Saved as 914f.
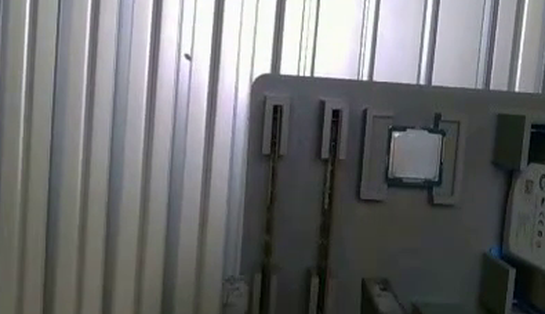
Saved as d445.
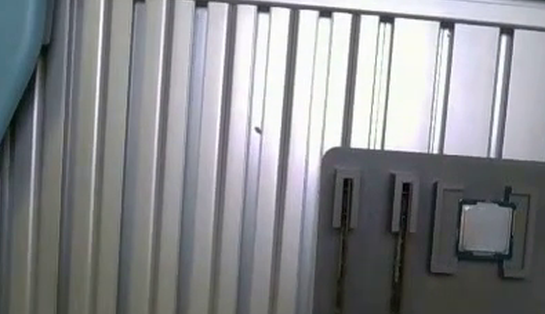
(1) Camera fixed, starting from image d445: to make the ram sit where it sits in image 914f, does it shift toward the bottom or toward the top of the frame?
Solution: Toward the top.
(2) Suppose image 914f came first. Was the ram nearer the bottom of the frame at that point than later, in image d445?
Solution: No.
